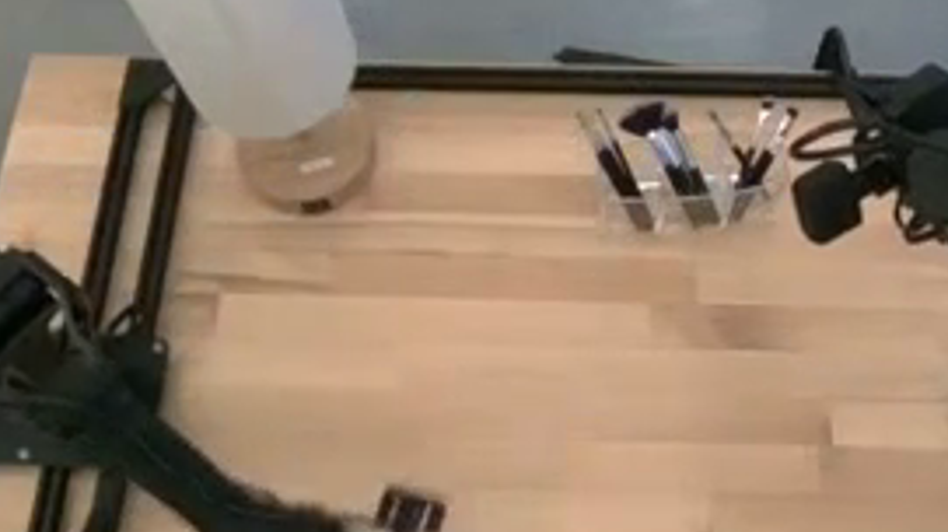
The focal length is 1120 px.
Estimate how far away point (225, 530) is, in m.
0.72
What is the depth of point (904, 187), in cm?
76.6
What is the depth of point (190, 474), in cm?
70.2
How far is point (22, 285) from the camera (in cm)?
68.8
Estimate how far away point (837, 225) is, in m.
0.79
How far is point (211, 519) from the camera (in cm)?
71.4
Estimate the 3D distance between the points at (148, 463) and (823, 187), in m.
0.47
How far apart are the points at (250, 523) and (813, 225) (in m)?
0.43
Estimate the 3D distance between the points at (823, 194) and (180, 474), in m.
0.46
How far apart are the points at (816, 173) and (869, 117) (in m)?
0.07
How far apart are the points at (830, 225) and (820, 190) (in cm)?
3.3
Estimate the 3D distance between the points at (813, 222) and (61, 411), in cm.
49.7
